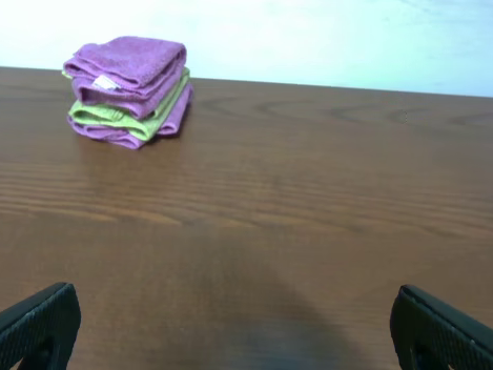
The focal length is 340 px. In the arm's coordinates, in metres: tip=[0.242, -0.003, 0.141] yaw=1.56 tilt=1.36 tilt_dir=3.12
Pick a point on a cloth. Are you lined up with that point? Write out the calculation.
Cloth: pixel (96, 114)
Where the gripper would land, going straight down: below the image
Error right in the image ≈ -0.153 m
Error up in the image ≈ 0.306 m
Image right, in the arm's axes = (cos(yaw), sin(yaw)) = (cos(1.56), sin(1.56)) = (0.011, 1.000)
Image up, in the arm's axes = (-sin(yaw), cos(yaw)) = (-1.000, 0.011)
Move = error right × image right + error up × image up = -0.153 × (0.011, 1.000) + 0.306 × (-1.000, 0.011) = (-0.308, -0.150) m
Goal = tip + move = (0.242, -0.003) + (-0.308, -0.150) = (-0.066, -0.153) m
Distance to move = √((-0.308)² + (-0.150)²) = 0.343 m
Lined up (within 0.02 m)? 0.343 ≥ 0.02, so no
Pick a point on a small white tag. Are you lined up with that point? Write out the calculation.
Small white tag: pixel (102, 82)
Where the gripper would land, going straight down: below the image
Error right in the image ≈ -0.137 m
Error up in the image ≈ 0.302 m
Image right, in the arm's axes = (cos(yaw), sin(yaw)) = (cos(1.56), sin(1.56)) = (0.011, 1.000)
Image up, in the arm's axes = (-sin(yaw), cos(yaw)) = (-1.000, 0.011)
Move = error right × image right + error up × image up = -0.137 × (0.011, 1.000) + 0.302 × (-1.000, 0.011) = (-0.304, -0.134) m
Goal = tip + move = (0.242, -0.003) + (-0.304, -0.134) = (-0.062, -0.137) m
Distance to move = √((-0.304)² + (-0.134)²) = 0.332 m
Lined up (within 0.02 m)? 0.332 ≥ 0.02, so no
